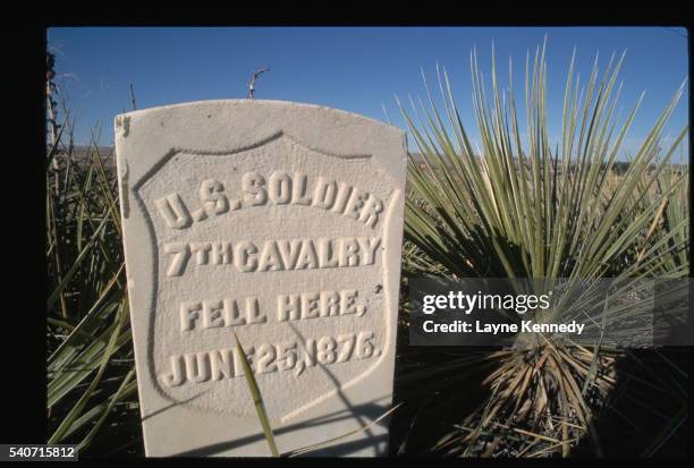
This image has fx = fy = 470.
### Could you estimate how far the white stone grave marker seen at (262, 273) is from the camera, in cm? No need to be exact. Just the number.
47

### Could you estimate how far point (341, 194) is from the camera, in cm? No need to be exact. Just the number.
49

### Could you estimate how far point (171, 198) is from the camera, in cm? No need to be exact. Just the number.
44

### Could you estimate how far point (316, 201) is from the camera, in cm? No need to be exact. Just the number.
48

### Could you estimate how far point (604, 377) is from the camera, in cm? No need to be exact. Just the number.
56

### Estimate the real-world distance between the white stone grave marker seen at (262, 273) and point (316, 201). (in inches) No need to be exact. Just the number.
4

